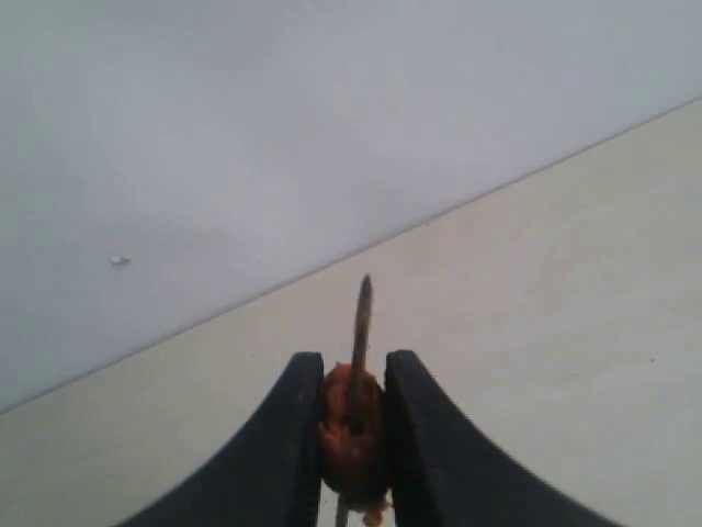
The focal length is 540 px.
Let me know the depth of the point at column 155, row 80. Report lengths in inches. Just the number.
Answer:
13.1
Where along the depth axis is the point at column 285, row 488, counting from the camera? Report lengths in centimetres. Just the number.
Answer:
6.9
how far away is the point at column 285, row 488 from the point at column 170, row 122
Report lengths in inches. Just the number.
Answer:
13.1
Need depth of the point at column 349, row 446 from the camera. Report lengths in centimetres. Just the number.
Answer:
10.0
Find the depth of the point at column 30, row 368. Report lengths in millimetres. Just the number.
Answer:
637
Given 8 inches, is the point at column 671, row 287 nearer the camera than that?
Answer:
no
